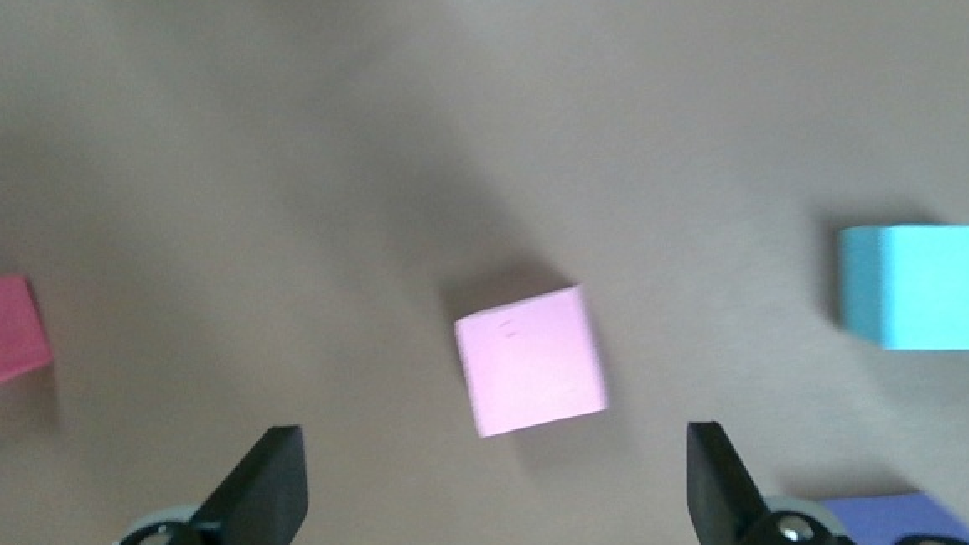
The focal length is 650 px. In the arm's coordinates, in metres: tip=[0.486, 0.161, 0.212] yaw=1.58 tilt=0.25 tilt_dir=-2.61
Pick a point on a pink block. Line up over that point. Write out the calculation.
Pink block: pixel (530, 361)
Where the gripper would land: (556, 347)
Offset right in the image ≈ -0.013 m
Offset up in the image ≈ -0.007 m
Image right, in the arm's axes = (cos(yaw), sin(yaw)) = (cos(1.58), sin(1.58)) = (-0.009, 1.000)
Image up, in the arm's axes = (-sin(yaw), cos(yaw)) = (-1.000, -0.009)
Move = offset right × image right + offset up × image up = -0.013 × (-0.009, 1.000) + (-0.007) × (-1.000, -0.009) = (0.007, -0.013) m
New position = tip + move = (0.486, 0.161) + (0.007, -0.013) = (0.493, 0.148) m
Distance to move = √(0.007² + (-0.013)²) = 0.015 m
Lined up before moving (within 0.02 m)? 0.015 < 0.02, so yes
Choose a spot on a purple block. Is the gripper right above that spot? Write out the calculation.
Purple block: pixel (877, 520)
Where the gripper would land: (556, 347)
Offset right in the image ≈ 0.158 m
Offset up in the image ≈ -0.090 m
Image right, in the arm's axes = (cos(yaw), sin(yaw)) = (cos(1.58), sin(1.58)) = (-0.009, 1.000)
Image up, in the arm's axes = (-sin(yaw), cos(yaw)) = (-1.000, -0.009)
Move = offset right × image right + offset up × image up = 0.158 × (-0.009, 1.000) + (-0.090) × (-1.000, -0.009) = (0.089, 0.159) m
New position = tip + move = (0.486, 0.161) + (0.089, 0.159) = (0.575, 0.320) m
Distance to move = √(0.089² + 0.159²) = 0.182 m
Lined up (within 0.02 m)? 0.182 ≥ 0.02, so no
